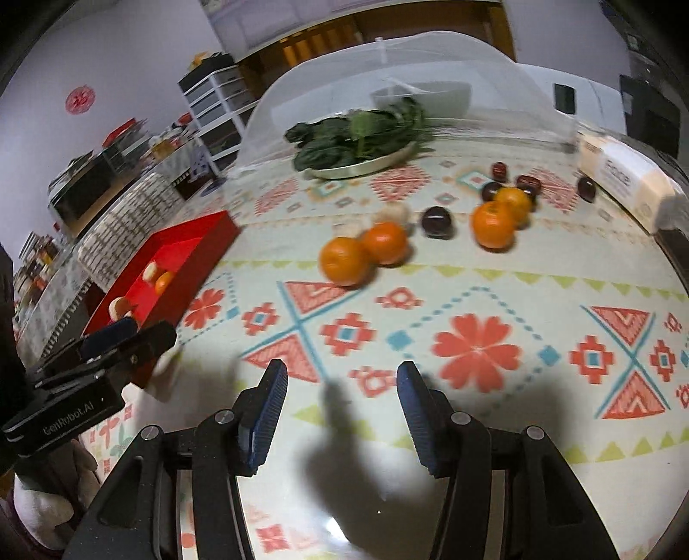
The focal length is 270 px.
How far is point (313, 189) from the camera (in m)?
0.336
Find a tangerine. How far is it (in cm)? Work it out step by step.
Pixel: (345, 263)
Edges: (331, 240), (358, 283)
Apparent size = √((358 − 331)² + (283 − 240)²) = 51 px
Physical size ≈ 3.7 cm
Depth = focal length × physical size ÷ apparent size = 270 × 3.7 ÷ 51 = 19.6 cm
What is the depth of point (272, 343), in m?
0.189
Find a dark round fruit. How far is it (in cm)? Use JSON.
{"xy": [436, 220], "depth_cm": 19.1}
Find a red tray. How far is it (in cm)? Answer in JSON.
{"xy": [190, 238], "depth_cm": 36.7}
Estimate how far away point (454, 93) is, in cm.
29.2
